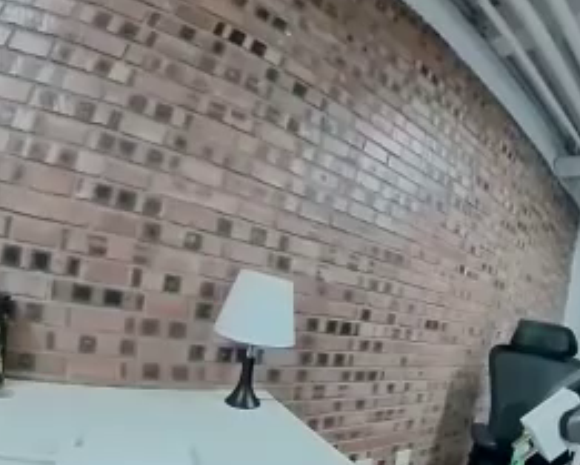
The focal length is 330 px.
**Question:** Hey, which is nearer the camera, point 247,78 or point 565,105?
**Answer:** Point 247,78.

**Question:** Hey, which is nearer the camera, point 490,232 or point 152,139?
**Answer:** Point 152,139.

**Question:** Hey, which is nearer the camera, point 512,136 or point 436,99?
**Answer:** Point 436,99.

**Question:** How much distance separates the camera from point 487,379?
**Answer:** Approx. 1.65 meters.

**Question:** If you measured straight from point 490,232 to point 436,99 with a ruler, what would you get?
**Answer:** Approx. 0.79 meters.

